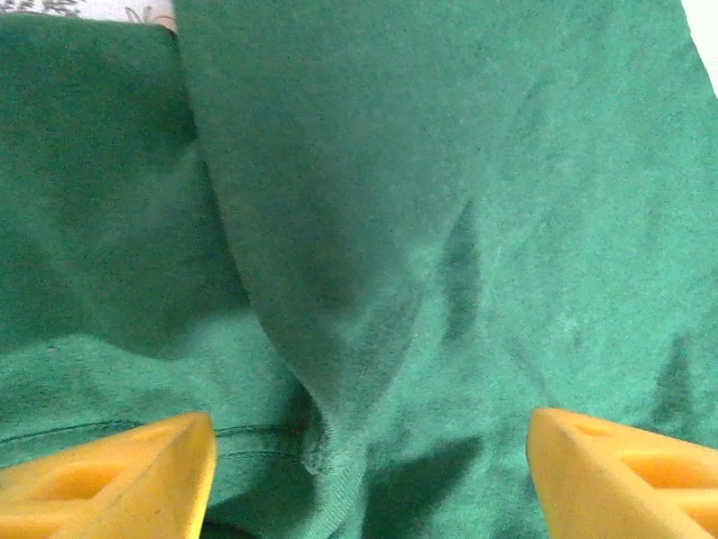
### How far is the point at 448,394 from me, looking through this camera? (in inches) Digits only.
6.4

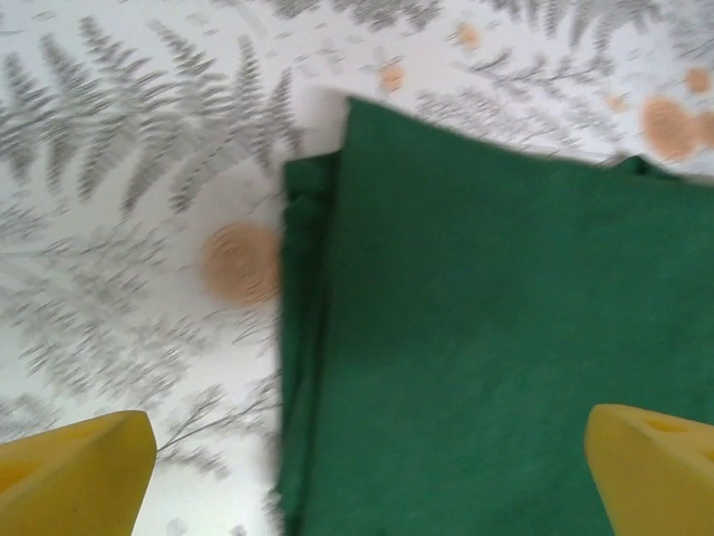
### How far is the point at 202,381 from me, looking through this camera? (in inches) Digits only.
7.4

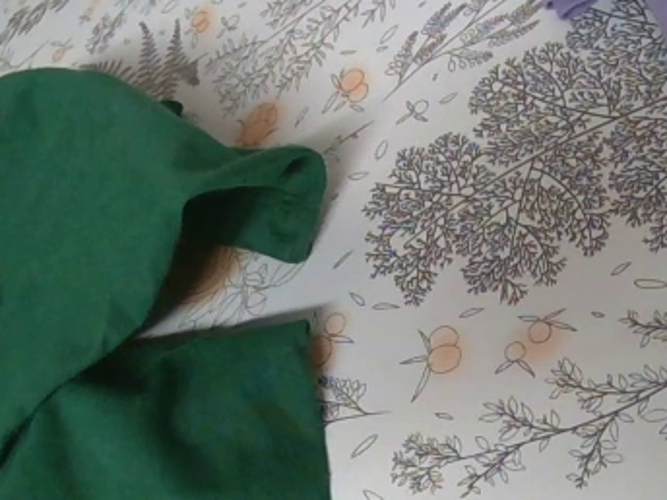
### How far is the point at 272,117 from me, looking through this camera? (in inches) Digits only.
12.3

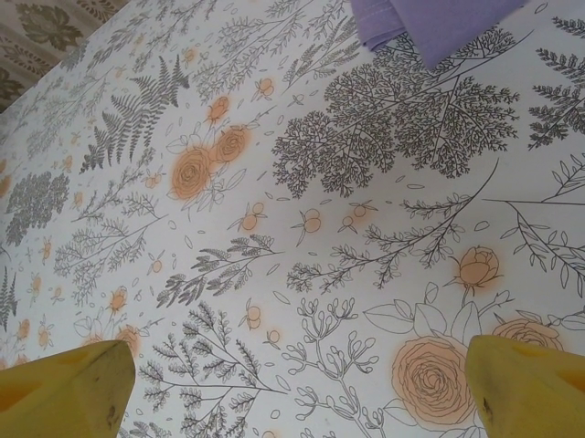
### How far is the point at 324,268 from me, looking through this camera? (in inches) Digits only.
8.1

